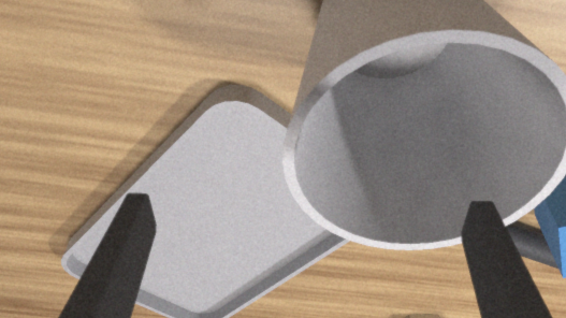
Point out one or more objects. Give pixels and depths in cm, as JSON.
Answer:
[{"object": "tray", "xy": [216, 213], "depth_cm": 25.9}, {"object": "cup", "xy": [422, 110], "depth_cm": 18.4}]

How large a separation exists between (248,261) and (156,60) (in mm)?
132

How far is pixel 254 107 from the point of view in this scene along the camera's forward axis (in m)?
0.202

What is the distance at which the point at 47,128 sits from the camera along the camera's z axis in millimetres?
228

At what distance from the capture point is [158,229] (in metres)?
0.269

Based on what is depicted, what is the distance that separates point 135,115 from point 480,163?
14.3 centimetres

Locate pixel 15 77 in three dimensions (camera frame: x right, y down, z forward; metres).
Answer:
(-0.110, -0.033, 0.210)

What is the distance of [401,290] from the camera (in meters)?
0.306

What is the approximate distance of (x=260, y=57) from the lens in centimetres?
20.0

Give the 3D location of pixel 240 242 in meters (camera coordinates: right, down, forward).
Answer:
(-0.023, 0.045, 0.274)

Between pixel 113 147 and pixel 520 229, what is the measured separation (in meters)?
0.203

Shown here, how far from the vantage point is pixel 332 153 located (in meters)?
0.164

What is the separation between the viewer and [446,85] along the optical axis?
183 millimetres

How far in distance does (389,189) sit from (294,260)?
12.8cm

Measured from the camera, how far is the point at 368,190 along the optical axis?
0.164 m
